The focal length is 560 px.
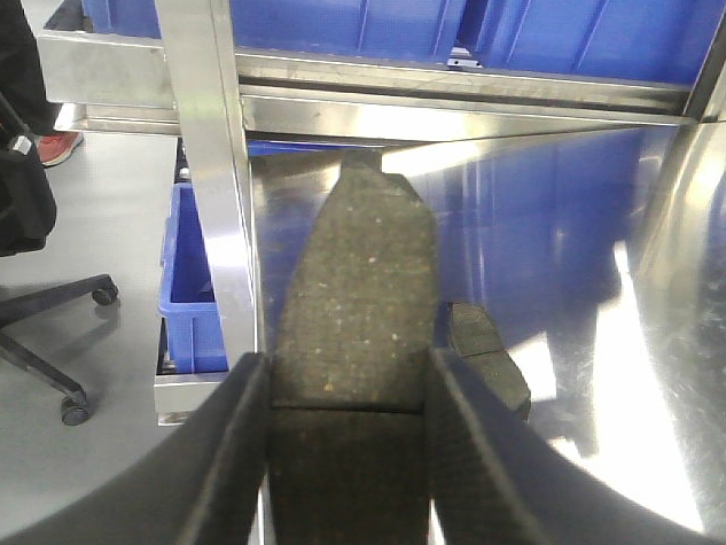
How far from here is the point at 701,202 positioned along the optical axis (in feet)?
1.87

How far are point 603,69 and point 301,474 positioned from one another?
77.0 cm

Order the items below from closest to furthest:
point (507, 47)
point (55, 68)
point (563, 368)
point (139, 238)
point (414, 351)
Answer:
point (414, 351)
point (563, 368)
point (55, 68)
point (507, 47)
point (139, 238)

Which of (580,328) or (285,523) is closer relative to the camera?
(285,523)

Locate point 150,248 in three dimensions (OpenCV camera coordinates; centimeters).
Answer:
(-63.5, -7.2, 168.3)

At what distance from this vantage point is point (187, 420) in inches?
3.63

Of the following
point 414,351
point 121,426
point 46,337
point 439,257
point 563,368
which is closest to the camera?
point 414,351

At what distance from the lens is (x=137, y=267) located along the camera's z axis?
1618 mm

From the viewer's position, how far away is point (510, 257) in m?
0.49

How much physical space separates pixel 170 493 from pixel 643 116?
775mm

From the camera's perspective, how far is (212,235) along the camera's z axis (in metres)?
0.66

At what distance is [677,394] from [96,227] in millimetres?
1723

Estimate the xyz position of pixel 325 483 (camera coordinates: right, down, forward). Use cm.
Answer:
(-0.7, 4.0, 11.0)

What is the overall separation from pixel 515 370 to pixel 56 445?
44.65 inches

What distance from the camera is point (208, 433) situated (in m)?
0.08

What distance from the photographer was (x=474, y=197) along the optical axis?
1.851 ft

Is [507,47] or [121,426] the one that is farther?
[121,426]

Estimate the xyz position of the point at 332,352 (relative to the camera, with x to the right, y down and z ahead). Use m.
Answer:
(-0.006, 0.015, 0.110)

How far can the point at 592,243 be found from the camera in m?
0.51

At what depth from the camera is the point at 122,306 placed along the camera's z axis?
1.50m

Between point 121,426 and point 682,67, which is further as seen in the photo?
point 121,426

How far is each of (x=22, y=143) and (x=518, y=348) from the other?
0.91 metres

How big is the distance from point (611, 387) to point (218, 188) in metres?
0.43
